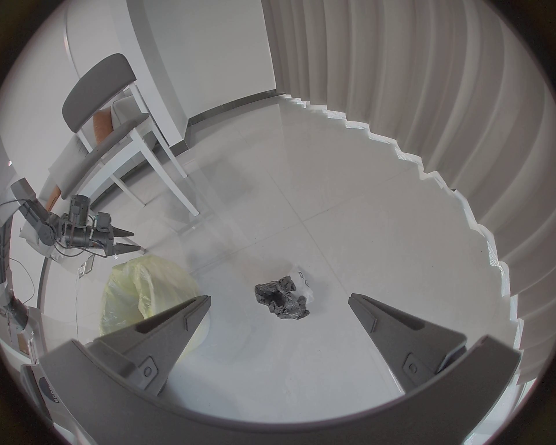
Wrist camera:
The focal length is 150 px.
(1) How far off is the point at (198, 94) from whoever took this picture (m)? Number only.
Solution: 1.219
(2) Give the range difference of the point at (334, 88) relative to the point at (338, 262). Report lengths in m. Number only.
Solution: 0.402
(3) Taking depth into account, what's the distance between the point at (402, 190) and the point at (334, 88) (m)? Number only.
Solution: 0.898
